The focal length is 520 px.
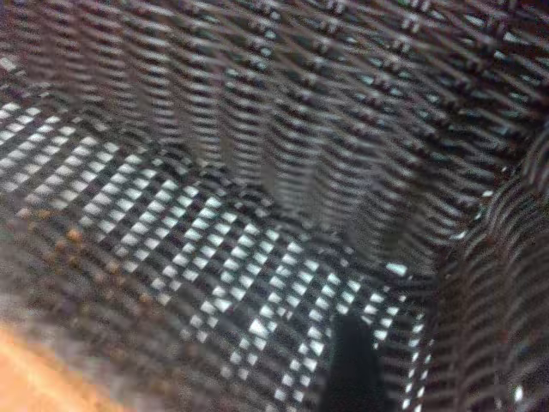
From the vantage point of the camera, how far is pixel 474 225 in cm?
17.9

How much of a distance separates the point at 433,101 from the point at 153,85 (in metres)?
0.107

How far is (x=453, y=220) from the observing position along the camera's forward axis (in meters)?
0.181

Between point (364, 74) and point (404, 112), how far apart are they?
0.056ft

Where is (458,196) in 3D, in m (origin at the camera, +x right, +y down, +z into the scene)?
(0.063, -0.005, 0.175)

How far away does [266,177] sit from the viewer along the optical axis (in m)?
0.208

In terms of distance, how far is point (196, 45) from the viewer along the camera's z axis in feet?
0.605

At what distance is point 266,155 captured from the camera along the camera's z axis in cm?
20.1

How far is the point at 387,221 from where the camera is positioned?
0.637ft

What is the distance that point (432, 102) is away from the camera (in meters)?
0.159

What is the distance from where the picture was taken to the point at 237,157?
208mm

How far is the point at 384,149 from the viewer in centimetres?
17.6

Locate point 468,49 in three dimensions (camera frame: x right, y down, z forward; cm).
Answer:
(5.5, -4.5, 14.6)

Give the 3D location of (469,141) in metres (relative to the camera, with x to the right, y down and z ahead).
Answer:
(0.061, -0.021, 0.162)

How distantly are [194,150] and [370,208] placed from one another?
0.076 meters

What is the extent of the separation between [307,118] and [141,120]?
7.7 centimetres

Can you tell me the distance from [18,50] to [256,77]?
116mm
